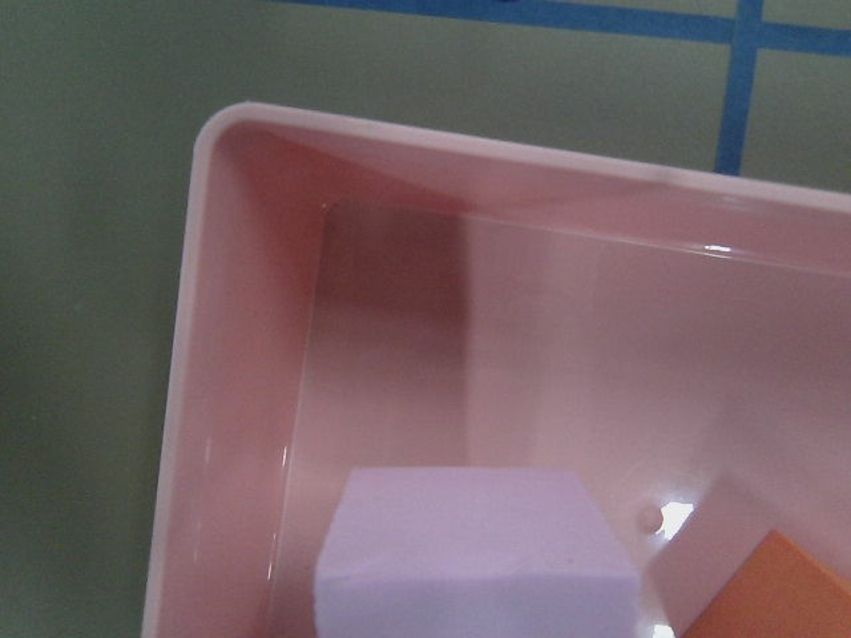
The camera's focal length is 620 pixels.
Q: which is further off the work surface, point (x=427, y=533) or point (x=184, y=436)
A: point (x=427, y=533)
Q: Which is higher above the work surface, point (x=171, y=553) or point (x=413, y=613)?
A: point (x=413, y=613)
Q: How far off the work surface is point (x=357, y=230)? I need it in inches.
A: roughly 0.0 in
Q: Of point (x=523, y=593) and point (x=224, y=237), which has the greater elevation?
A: point (x=523, y=593)
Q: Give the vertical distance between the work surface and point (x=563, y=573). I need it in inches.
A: roughly 6.4 in
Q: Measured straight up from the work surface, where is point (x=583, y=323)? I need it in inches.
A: roughly 0.0 in
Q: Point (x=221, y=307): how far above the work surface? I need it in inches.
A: roughly 3.4 in
